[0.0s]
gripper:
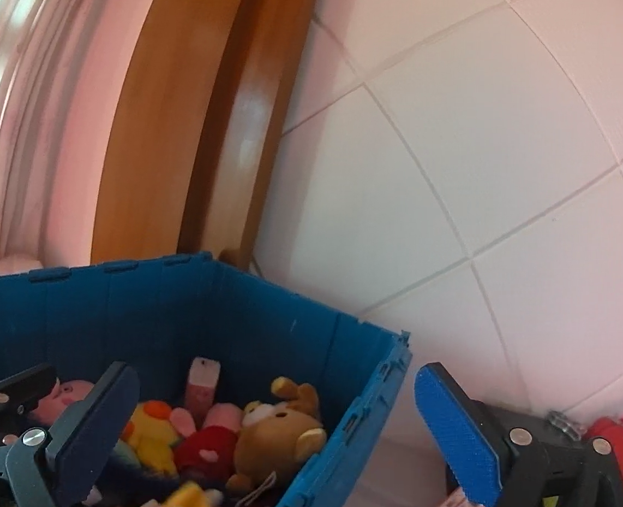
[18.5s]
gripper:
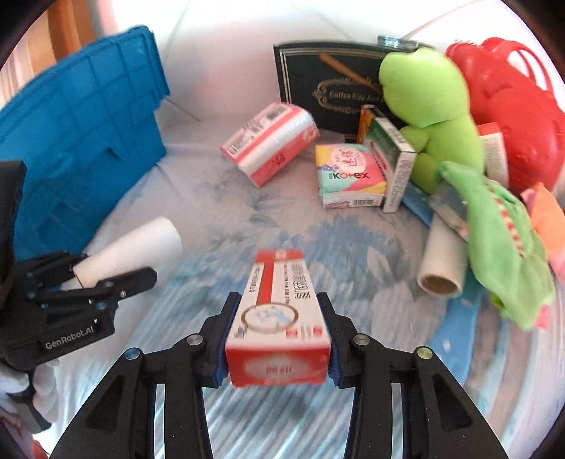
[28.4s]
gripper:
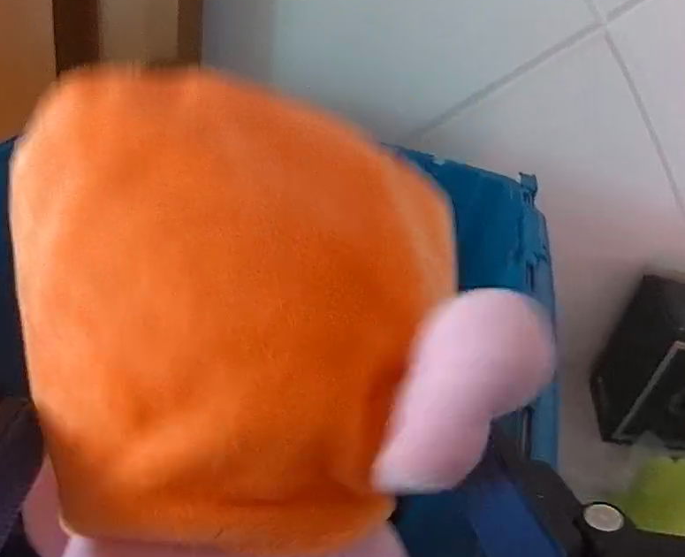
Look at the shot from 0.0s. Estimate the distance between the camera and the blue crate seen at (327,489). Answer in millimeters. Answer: 175 millimetres
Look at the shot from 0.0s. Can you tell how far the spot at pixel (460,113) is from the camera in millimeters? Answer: 570 millimetres
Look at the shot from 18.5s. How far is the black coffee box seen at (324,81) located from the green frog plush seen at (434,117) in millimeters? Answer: 167 millimetres
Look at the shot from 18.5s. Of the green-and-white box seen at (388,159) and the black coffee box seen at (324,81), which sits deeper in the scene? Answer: the black coffee box
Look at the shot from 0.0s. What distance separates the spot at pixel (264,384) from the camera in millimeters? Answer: 567 millimetres
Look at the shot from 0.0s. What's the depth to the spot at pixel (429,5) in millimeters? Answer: 555 millimetres
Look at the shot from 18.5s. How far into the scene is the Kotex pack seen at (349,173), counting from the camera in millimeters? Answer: 183 millimetres
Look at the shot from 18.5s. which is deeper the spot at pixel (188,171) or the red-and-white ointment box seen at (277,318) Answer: the spot at pixel (188,171)
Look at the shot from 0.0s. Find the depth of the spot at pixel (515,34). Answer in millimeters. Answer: 501 millimetres
